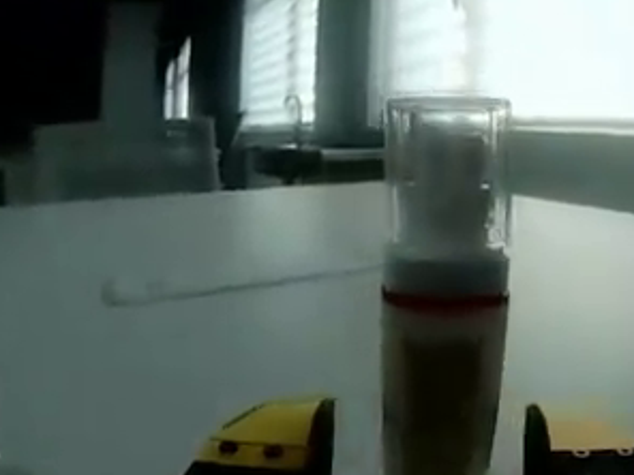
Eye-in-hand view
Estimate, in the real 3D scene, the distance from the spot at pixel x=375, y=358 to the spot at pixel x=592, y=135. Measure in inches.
48.1 inches
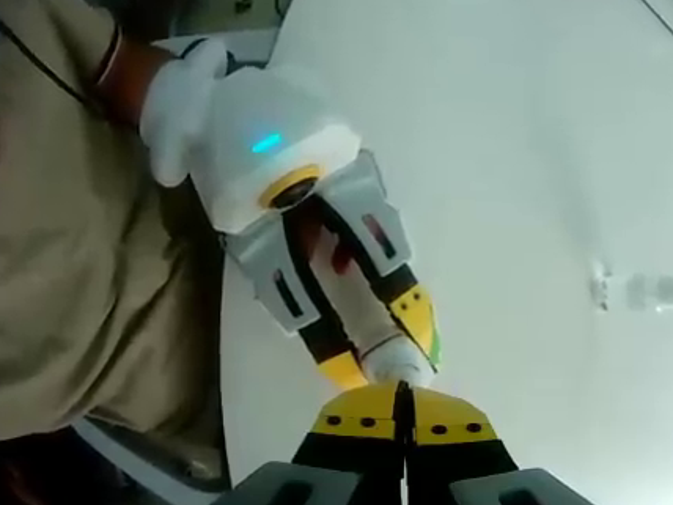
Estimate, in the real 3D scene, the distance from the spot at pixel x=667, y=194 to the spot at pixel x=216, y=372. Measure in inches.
20.0 inches
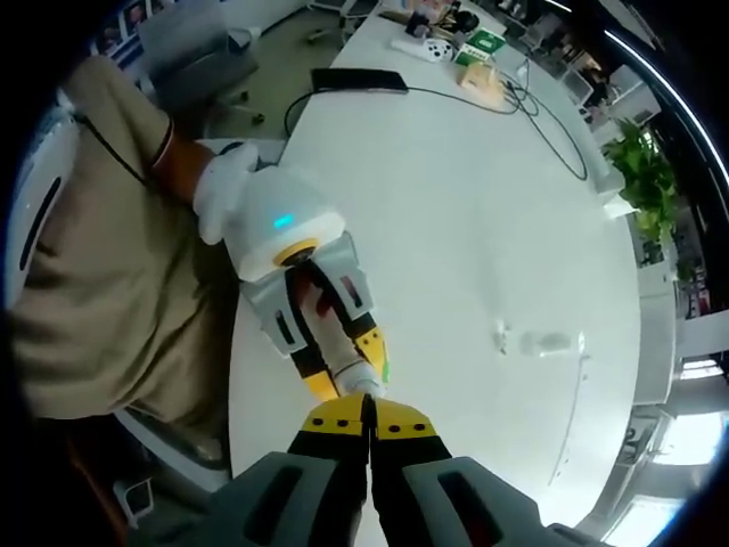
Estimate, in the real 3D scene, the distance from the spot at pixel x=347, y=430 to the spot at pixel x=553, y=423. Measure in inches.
17.1 inches
